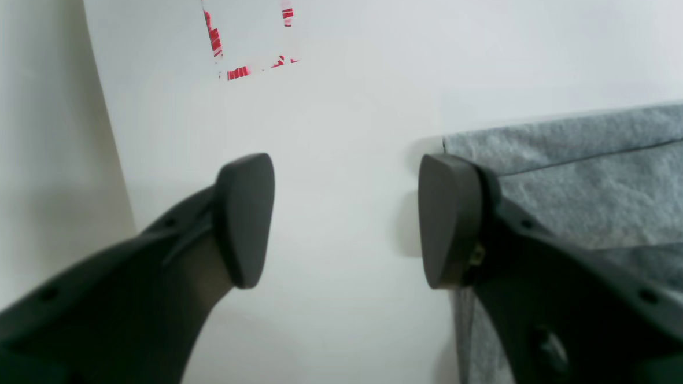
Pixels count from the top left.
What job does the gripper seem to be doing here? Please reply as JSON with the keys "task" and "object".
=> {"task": "handling or folding fabric", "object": "grey cloth"}
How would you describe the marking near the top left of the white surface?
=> Broken red outline, partly rubbed away
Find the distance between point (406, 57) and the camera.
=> about 9.3 inches
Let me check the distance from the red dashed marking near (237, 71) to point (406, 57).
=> about 6.0 inches
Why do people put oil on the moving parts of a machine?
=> Oil reduces friction, so the parts move smoothly and wear out more slowly.
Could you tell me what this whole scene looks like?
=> Two dark gripper fingers reach in from the bottom of the view over a plain white surface. A grey piece of cloth lies on the right, partly behind the right finger, and there are some red marks near the top left.
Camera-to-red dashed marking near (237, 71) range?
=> about 11.3 inches
